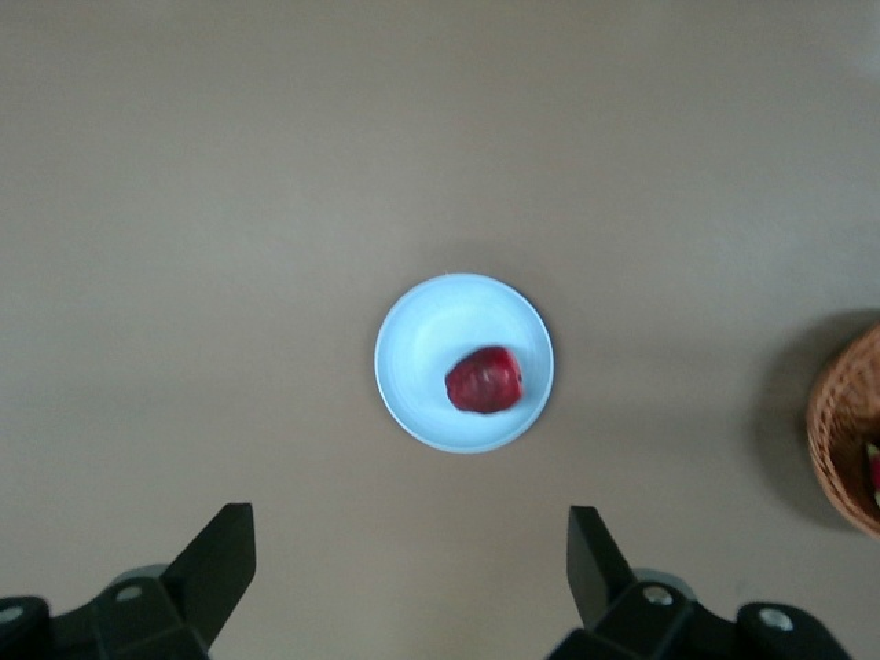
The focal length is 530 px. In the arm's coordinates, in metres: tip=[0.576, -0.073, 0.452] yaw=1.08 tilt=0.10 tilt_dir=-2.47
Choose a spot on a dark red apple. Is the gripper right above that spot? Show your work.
Dark red apple: pixel (484, 384)
Where the gripper would land: (471, 376)
Gap right in the picture ≈ 0.015 m
Gap up in the picture ≈ -0.008 m
Picture right, in the arm's axes = (cos(yaw), sin(yaw)) = (cos(1.08), sin(1.08)) = (0.471, 0.882)
Picture up, in the arm's axes = (-sin(yaw), cos(yaw)) = (-0.882, 0.471)
Move = gap right × picture right + gap up × picture up = 0.015 × (0.471, 0.882) + (-0.008) × (-0.882, 0.471) = (0.014, 0.009) m
New position = tip + move = (0.576, -0.073) + (0.014, 0.009) = (0.590, -0.064) m
Distance to move = √(0.014² + 0.009²) = 0.017 m
Lined up (within 0.02 m)? 0.017 < 0.02, so yes
